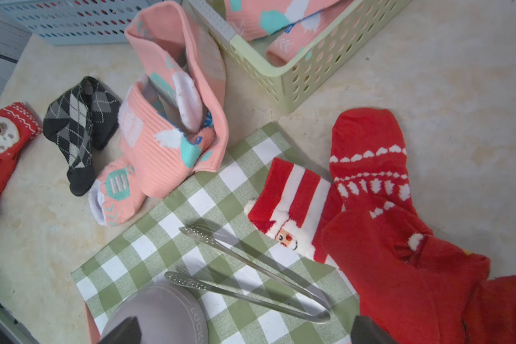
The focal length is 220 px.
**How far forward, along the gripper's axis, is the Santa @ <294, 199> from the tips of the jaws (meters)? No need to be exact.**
0.14 meters forward.

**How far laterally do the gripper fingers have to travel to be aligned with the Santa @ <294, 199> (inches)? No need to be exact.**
2 inches right, more or less.

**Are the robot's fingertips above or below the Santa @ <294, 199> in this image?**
In the image, the robot's fingertips are below the Santa @ <294, 199>.

